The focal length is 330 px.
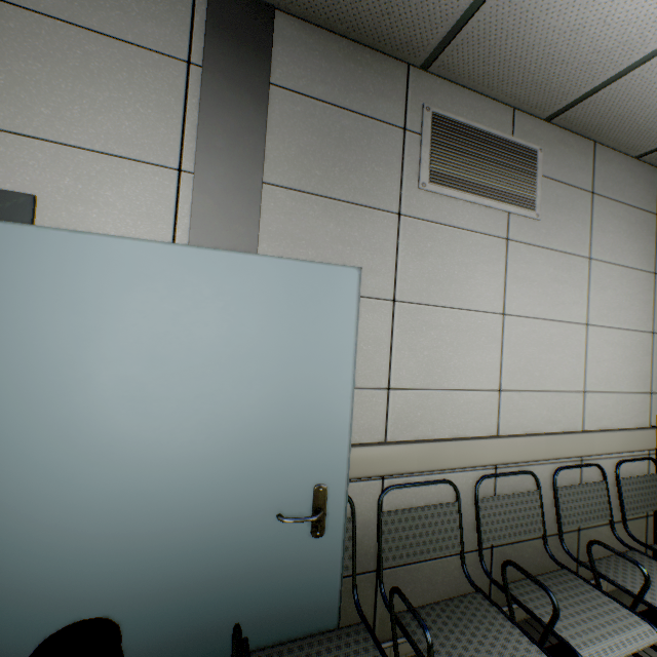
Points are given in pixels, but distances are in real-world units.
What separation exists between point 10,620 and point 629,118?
403 cm

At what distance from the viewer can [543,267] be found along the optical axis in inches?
88.2

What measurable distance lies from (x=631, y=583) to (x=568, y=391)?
1.09 metres

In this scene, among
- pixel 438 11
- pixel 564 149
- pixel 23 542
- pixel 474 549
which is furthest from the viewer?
pixel 564 149

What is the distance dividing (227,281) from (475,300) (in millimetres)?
1490

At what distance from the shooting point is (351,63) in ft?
5.72

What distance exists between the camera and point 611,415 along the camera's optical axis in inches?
97.7

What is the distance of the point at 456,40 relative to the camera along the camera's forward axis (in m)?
1.69

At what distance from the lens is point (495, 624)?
1.50 m

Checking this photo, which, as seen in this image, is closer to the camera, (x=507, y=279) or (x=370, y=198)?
(x=370, y=198)

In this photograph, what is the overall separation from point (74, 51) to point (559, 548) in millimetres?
3833

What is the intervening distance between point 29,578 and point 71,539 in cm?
17

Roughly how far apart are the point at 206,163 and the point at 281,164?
0.35 metres

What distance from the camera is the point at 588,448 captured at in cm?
232

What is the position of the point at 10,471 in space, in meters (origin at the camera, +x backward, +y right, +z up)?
(-1.14, -1.11, -0.50)

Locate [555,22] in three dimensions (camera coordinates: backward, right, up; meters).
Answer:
(-1.56, 1.08, 1.46)

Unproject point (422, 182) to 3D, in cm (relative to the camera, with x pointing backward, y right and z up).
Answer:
(-188, 54, 84)

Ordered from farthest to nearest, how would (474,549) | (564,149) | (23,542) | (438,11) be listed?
(564,149) > (474,549) > (438,11) > (23,542)

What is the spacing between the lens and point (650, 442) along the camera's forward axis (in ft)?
8.45

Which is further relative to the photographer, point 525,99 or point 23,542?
point 525,99

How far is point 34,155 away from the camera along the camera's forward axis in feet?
4.16

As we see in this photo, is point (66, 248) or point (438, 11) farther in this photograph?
point (438, 11)

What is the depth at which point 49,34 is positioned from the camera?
50.6 inches
